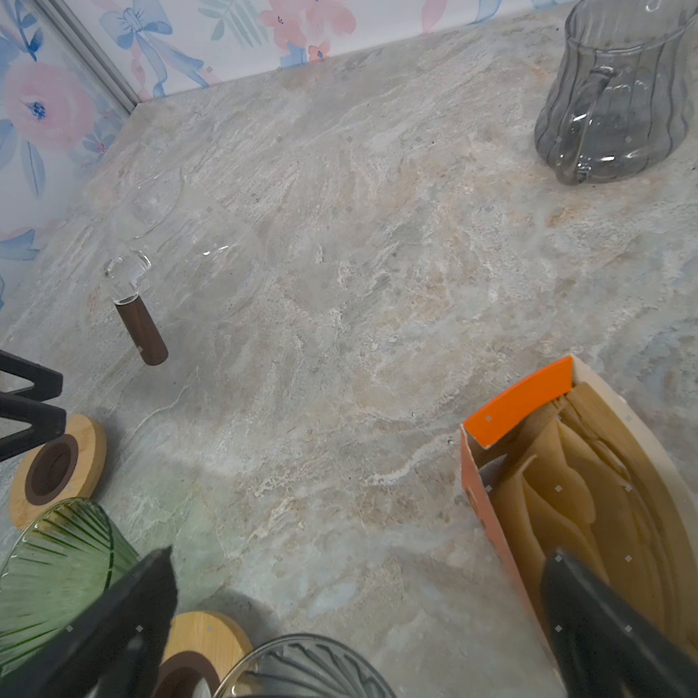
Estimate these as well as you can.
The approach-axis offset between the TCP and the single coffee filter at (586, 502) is 0.039 m.
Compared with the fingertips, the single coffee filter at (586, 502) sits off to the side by 0.083 m to the right.
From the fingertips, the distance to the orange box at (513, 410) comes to 0.096 m.
